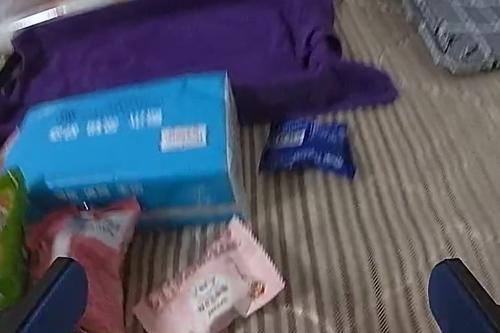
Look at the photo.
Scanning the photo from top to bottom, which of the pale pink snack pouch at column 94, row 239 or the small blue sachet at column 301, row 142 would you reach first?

the small blue sachet

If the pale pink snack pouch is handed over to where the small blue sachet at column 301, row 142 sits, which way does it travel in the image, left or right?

right

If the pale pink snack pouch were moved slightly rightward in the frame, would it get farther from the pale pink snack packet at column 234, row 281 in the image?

no

